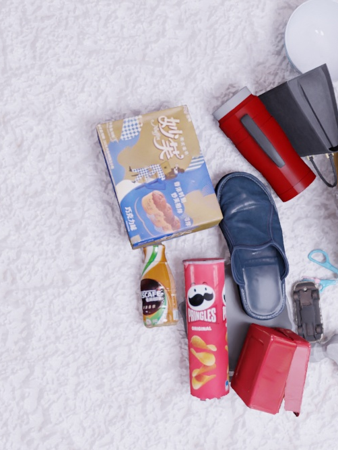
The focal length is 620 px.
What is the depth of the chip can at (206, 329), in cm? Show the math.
Opposite edges: (203, 258), (209, 398)
True span across the view ≈ 23.8 cm
Apparent span = sqrt((209 - 203)^2 + (398 - 258)^2) = 140 px
Depth = focal length * true span / apparent span = 620 * 23.8 / 140 = 105.4 cm
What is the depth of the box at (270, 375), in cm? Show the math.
Opposite edges: (279, 328), (264, 412)
True span across the view ≈ 14.3 cm
Apparent span = sqrt((279 - 264)^2 + (412 - 328)^2) = 85 px
Depth = focal length * true span / apparent span = 620 * 14.3 / 85 = 104.3 cm
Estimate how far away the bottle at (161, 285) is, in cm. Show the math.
Opposite edges: (153, 245), (161, 326)
True span across the view ≈ 13.9 cm
Apparent span = sqrt((161 - 153)^2 + (326 - 245)^2) = 81 px
Depth = focal length * true span / apparent span = 620 * 13.9 / 81 = 106.4 cm
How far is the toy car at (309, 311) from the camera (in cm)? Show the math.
Opposite edges: (304, 280), (310, 342)
True span across the view ≈ 11.3 cm
Apparent span = sqrt((310 - 304)^2 + (342 - 280)^2) = 62 px
Depth = focal length * true span / apparent span = 620 * 11.3 / 62 = 113.0 cm
